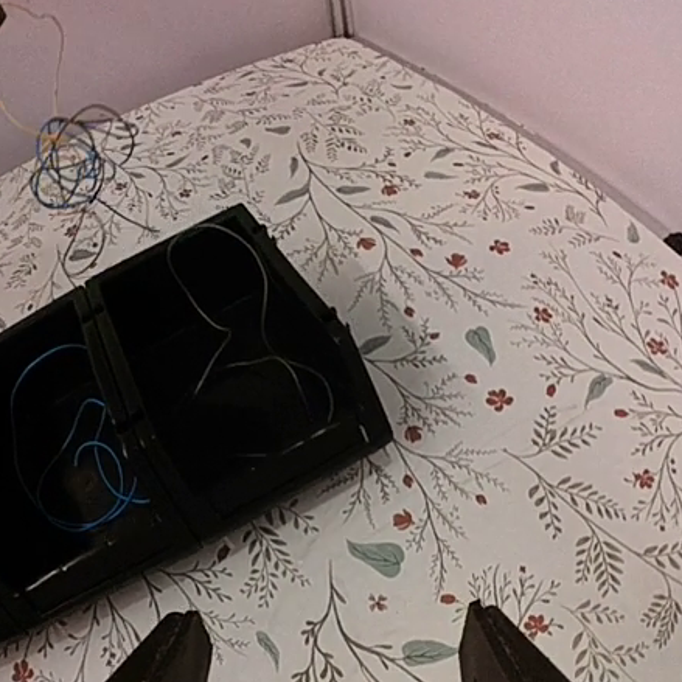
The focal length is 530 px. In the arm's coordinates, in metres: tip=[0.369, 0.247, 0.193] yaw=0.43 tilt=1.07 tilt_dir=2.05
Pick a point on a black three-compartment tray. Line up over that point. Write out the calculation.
Black three-compartment tray: at (151, 356)
Spot straight below the gripper: (367, 673)
Offset right in the image ≈ -0.145 m
Offset up in the image ≈ 0.214 m
Image right, in the arm's axes = (cos(yaw), sin(yaw)) = (cos(0.43), sin(0.43)) = (0.909, 0.417)
Image up, in the arm's axes = (-sin(yaw), cos(yaw)) = (-0.417, 0.909)
Move = offset right × image right + offset up × image up = -0.145 × (0.909, 0.417) + 0.214 × (-0.417, 0.909) = (-0.221, 0.134) m
Target = tip + move = (0.369, 0.247) + (-0.221, 0.134) = (0.148, 0.381) m
Length of the move = √((-0.221)² + 0.134²) = 0.258 m
Lined up already (within 0.02 m)? 0.258 ≥ 0.02, so no
